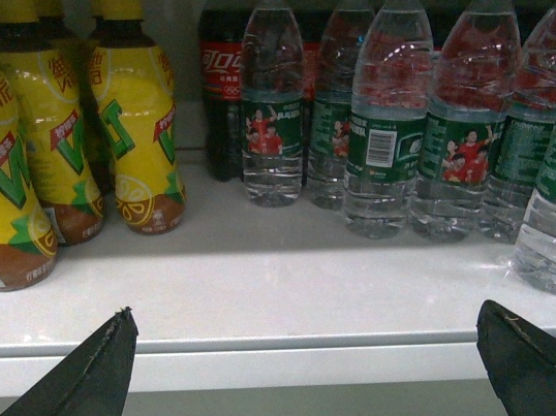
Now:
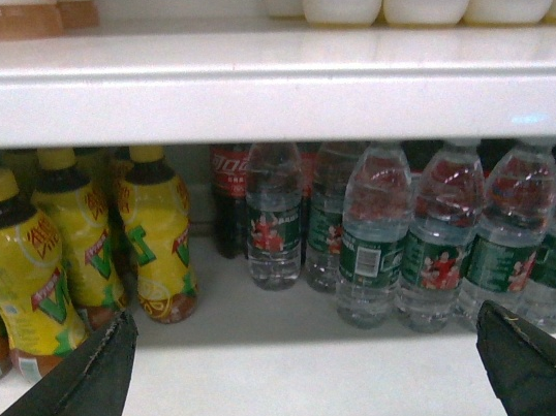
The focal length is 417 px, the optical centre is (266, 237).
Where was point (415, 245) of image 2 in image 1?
[437, 128]
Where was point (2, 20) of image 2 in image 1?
out of view
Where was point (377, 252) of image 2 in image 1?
[393, 134]
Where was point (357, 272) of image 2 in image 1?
[368, 163]
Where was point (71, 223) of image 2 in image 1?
[33, 92]
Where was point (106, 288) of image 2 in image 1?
[78, 185]
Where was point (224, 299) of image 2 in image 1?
[216, 215]
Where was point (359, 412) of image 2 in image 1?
[373, 313]
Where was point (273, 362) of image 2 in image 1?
[271, 269]
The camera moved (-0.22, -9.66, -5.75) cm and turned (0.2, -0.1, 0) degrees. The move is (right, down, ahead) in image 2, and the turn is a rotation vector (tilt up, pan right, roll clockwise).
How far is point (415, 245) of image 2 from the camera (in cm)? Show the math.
Same point in image 1: (437, 128)
Lens distortion: small
Without the rotation = (437, 128) rotated by (-0.2, 0.1, 0) degrees = (438, 129)
Parallax in y = 129 - 245 = -116 px
Pixels from centre = 129 - 237 = -108 px
Depth = (focal length · move down - pixels from centre · move ahead) / parallax = (417 · (-9.66) - (-108) · (-5.75)) / (-116) = (-4028.22 - 621) / (-116) = -4649.22 / (-116) = 40.1 cm
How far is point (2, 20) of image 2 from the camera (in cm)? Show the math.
Same point in image 1: out of view, so can't triangulate
Depth ≈ 28.9 cm
